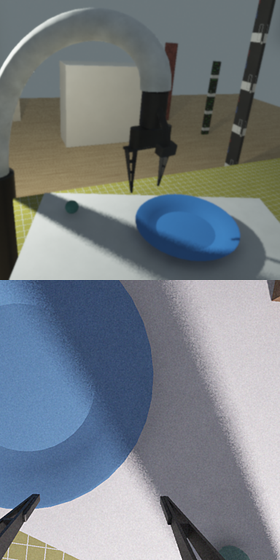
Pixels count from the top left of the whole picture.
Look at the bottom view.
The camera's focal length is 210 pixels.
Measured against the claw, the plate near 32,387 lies left.
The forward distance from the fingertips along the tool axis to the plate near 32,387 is 3.6 inches.
